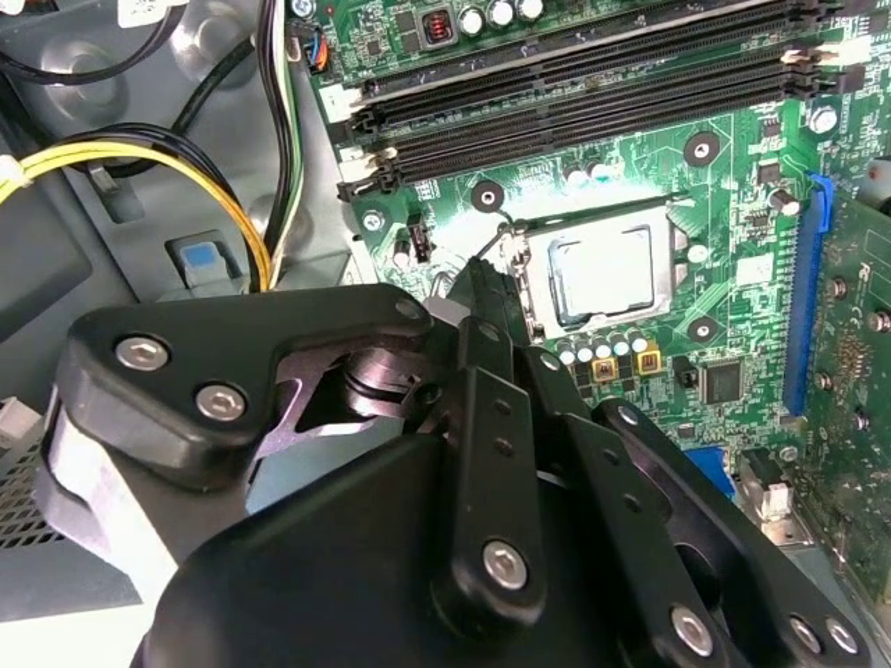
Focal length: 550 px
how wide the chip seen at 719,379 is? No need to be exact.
17 mm
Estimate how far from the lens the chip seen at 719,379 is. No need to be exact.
239 mm
